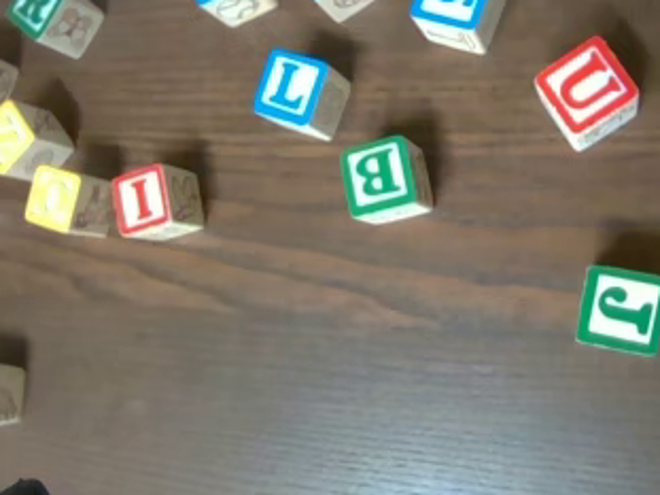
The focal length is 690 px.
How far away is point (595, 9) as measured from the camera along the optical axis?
0.293 m

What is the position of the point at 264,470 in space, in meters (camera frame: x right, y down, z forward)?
(-0.032, 0.110, 0.339)

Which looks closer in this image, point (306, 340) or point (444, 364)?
point (444, 364)

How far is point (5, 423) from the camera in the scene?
0.404 meters

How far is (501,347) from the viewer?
298mm

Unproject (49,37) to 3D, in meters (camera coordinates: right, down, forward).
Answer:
(-0.147, -0.111, 0.379)

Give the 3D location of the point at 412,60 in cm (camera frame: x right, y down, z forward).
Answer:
(3.9, -8.8, 32.4)

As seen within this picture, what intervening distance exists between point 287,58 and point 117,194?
10.8 cm

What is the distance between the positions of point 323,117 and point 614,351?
16.4 cm

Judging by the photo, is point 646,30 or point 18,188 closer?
point 646,30

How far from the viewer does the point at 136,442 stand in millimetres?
369

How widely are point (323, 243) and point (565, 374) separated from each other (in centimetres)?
12.7

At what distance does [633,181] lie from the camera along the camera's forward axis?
11.08 inches

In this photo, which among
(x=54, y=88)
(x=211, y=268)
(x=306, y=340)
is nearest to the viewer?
(x=306, y=340)

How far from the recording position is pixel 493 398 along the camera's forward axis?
11.72 inches

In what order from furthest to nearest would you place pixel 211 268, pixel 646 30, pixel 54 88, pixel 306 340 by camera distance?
pixel 54 88 → pixel 211 268 → pixel 306 340 → pixel 646 30

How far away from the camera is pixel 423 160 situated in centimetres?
31.5

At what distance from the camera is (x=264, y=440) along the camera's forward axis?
1.115 feet

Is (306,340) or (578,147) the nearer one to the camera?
(578,147)

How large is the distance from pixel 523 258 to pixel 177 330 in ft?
0.593

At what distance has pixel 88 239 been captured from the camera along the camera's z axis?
39.0 cm

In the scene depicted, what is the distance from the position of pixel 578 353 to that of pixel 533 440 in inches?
1.67

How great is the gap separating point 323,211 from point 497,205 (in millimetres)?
84
